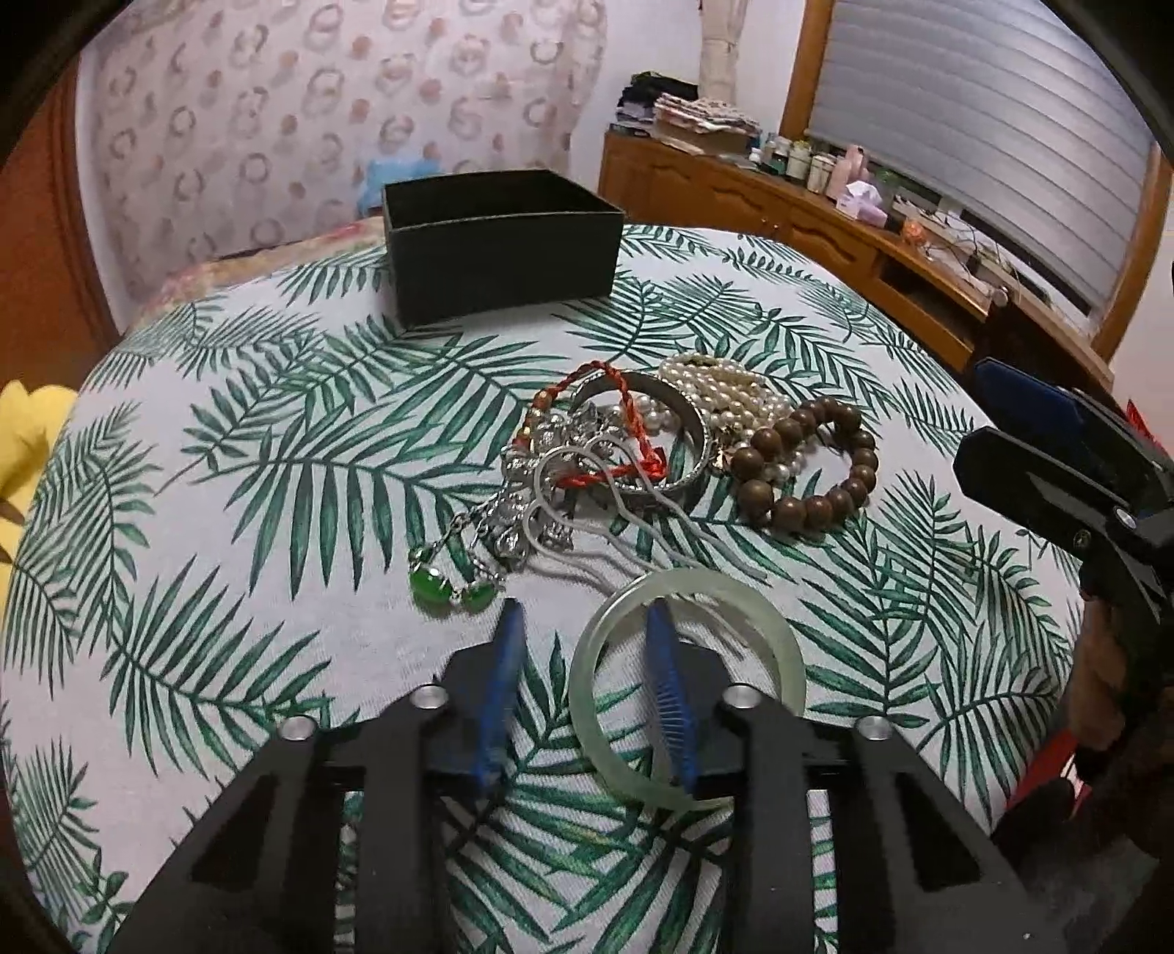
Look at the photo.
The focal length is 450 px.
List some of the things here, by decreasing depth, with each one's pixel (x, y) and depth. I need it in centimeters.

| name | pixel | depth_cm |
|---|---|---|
| wooden cabinet | [654, 182] | 156.0 |
| pink bottle | [852, 167] | 98.3 |
| white pearl necklace | [734, 401] | 19.1 |
| black box | [461, 244] | 19.1 |
| silver bangle | [599, 382] | 18.1 |
| red string bracelet | [652, 462] | 16.1 |
| brown wooden bead bracelet | [756, 504] | 15.8 |
| pale green jade bangle | [771, 638] | 12.7 |

